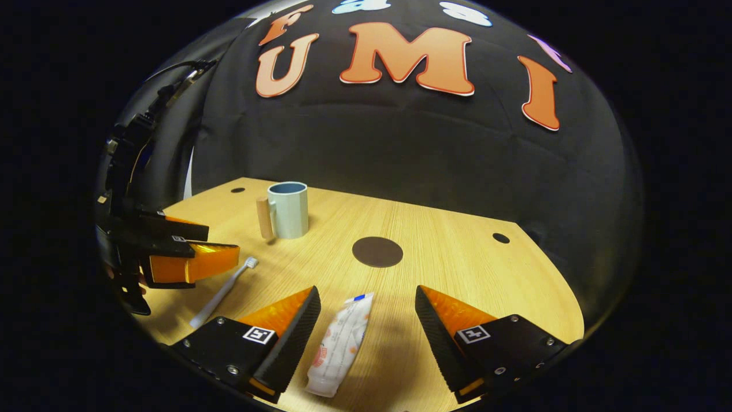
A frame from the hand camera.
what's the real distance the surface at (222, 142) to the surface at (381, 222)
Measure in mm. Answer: It's about 749 mm.
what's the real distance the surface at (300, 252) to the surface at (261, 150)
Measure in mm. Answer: It's about 532 mm.
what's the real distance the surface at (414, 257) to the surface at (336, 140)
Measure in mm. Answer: It's about 406 mm.
